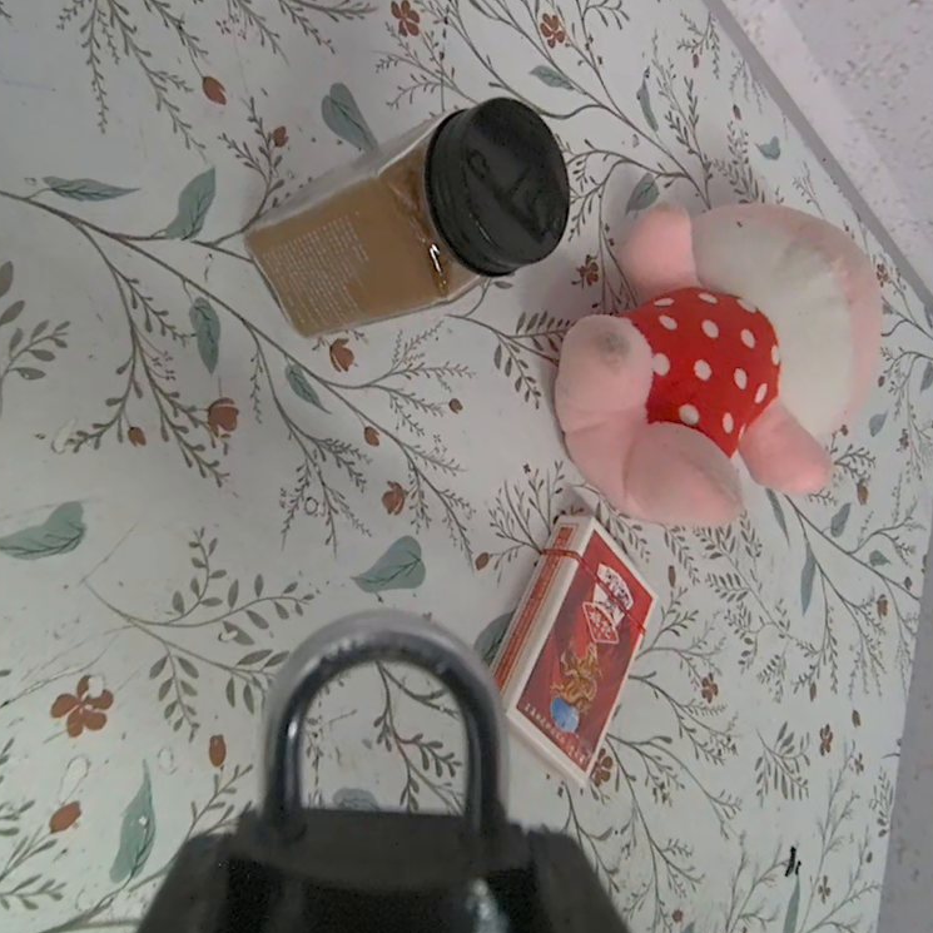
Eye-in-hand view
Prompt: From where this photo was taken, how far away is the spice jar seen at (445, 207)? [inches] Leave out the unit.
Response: 8.6

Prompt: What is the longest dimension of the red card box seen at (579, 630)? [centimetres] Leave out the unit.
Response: 8.9

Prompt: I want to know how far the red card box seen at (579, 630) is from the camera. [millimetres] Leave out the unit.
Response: 354

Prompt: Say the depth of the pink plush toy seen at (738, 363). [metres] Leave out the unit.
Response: 0.355

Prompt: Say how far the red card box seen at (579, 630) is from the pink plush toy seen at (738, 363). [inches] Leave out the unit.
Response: 4.9

